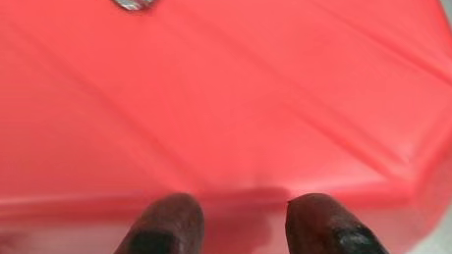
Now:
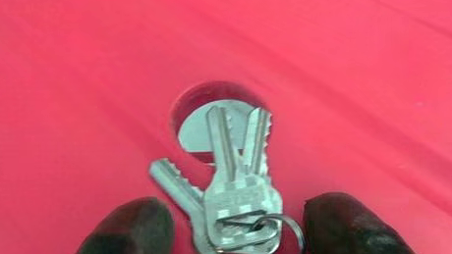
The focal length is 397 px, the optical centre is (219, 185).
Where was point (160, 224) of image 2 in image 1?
on the gripper
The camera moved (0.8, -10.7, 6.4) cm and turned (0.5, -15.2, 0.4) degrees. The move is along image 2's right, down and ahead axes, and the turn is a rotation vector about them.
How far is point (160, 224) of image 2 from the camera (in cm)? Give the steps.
Same point in image 1: it moves with the camera, so can't triangulate
Depth by eye ~ 9.9 cm
